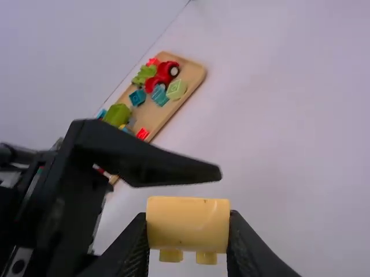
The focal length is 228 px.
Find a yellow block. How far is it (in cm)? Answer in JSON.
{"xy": [187, 222], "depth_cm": 8.5}
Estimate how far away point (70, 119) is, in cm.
71.4
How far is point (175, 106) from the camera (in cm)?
44.8
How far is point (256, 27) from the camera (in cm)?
42.7
